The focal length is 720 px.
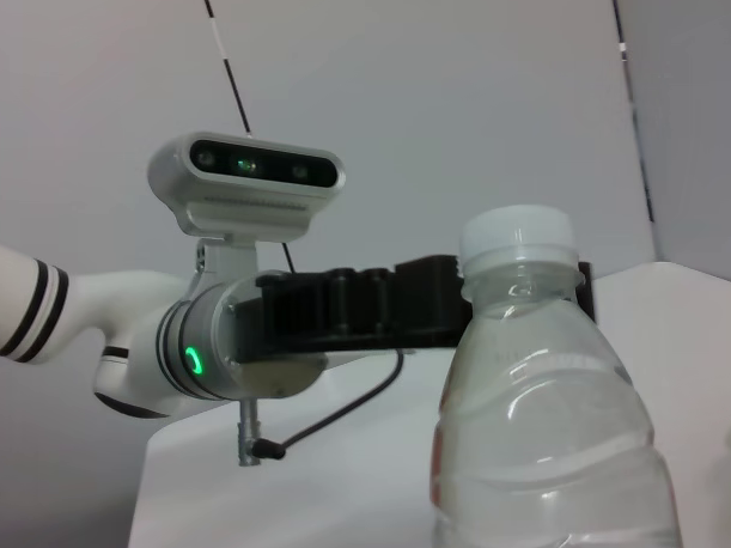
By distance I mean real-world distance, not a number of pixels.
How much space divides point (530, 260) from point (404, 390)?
47.5 centimetres

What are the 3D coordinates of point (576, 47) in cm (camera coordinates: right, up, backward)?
(22.1, 23.8, -76.4)

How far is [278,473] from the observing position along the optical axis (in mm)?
602

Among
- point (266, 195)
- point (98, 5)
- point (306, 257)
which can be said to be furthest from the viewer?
point (306, 257)

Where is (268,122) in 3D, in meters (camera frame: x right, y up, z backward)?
(-0.099, 0.154, -0.741)

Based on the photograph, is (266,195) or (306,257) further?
(306,257)

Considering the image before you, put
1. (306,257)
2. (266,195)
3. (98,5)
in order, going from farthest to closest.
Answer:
(306,257)
(98,5)
(266,195)

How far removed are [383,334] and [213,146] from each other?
135 millimetres

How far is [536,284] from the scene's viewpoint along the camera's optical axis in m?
0.224

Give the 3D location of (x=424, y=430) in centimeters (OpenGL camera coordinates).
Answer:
(4.9, -13.0, -60.5)

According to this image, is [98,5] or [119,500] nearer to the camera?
[98,5]

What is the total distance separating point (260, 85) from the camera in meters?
0.730

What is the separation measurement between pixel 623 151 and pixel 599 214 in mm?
73

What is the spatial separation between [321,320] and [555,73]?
606 mm

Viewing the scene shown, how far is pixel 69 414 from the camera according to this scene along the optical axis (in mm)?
771

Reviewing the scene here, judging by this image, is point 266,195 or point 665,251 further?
point 665,251

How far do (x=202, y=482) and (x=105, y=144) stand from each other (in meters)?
0.340

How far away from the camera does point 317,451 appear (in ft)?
2.034

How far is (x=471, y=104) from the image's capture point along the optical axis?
76.5cm

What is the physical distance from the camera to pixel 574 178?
2.633ft

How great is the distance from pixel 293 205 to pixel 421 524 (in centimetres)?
24.9

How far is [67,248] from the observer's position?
738 millimetres

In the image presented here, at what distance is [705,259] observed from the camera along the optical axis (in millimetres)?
756
